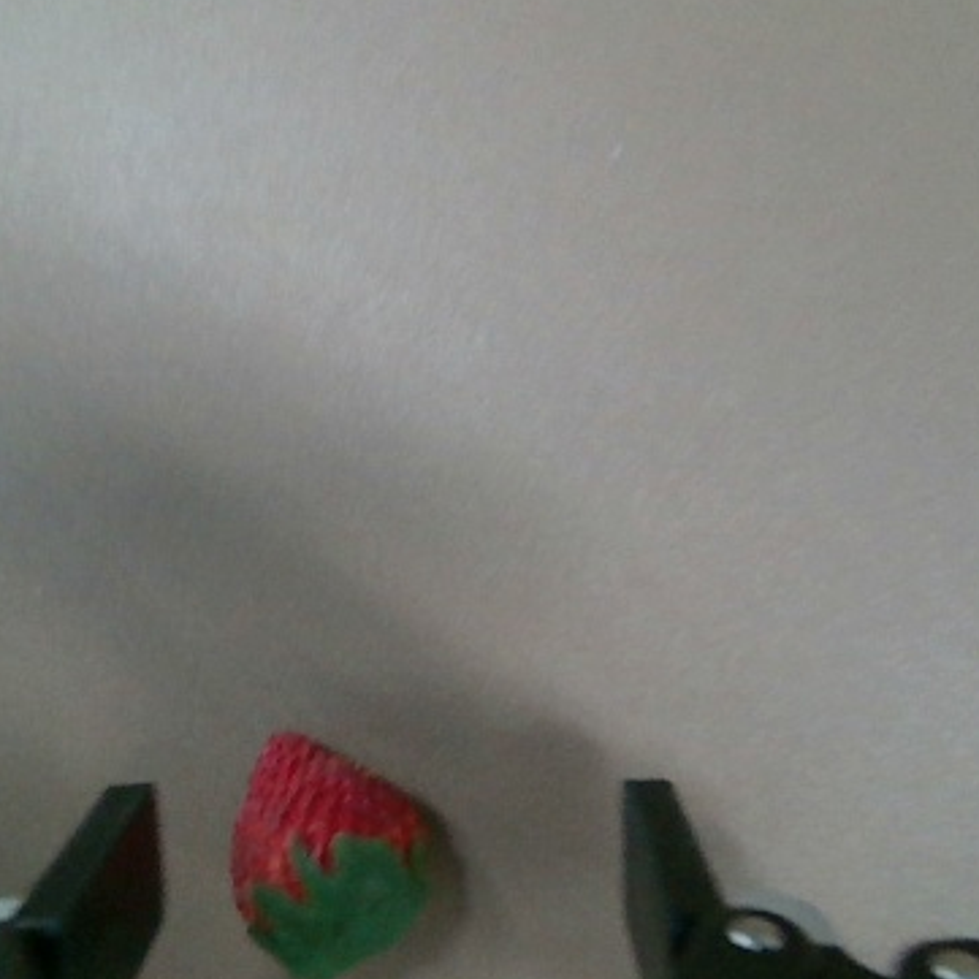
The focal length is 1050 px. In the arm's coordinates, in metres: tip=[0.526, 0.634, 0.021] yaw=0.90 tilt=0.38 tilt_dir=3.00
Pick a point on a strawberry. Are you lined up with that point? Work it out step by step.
Strawberry: pixel (329, 847)
Going straight down, the gripper lands at: (394, 817)
Offset right in the image ≈ -0.009 m
Offset up in the image ≈ -0.003 m
Image right, in the arm's axes = (cos(yaw), sin(yaw)) = (cos(0.90), sin(0.90)) = (0.622, 0.783)
Image up, in the arm's axes = (-sin(yaw), cos(yaw)) = (-0.783, 0.622)
Move = offset right · image right + offset up · image up = -0.009 · (0.622, 0.783) + (-0.003) · (-0.783, 0.622) = (-0.003, -0.009) m
Goal = tip + move = (0.526, 0.634) + (-0.003, -0.009) = (0.523, 0.625) m
Length of the move = √((-0.003)² + (-0.009)²) = 0.009 m
Lined up (within 0.02 m)? 0.009 < 0.02, so yes
